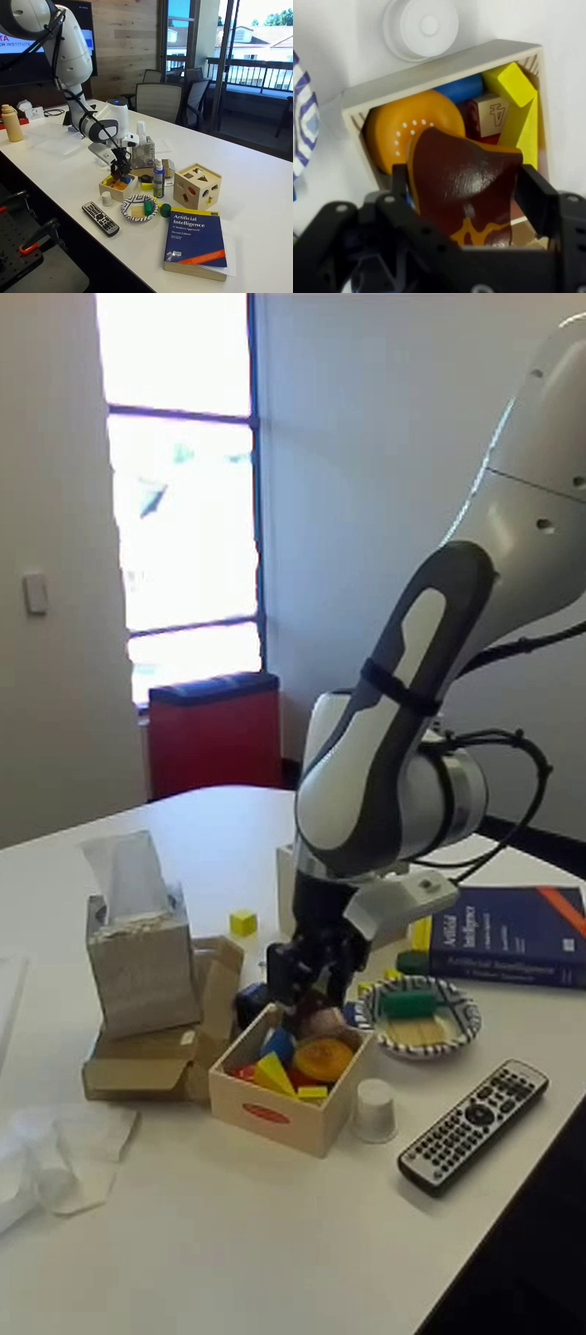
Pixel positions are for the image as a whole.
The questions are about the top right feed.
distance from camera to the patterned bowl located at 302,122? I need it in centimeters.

20.0

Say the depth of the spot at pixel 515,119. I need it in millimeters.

219

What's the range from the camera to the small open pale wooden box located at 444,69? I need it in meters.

0.199

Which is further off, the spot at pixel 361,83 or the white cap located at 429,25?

spot at pixel 361,83

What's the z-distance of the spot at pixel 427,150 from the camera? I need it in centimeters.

16.1

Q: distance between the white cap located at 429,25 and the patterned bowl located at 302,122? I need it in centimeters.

10.8

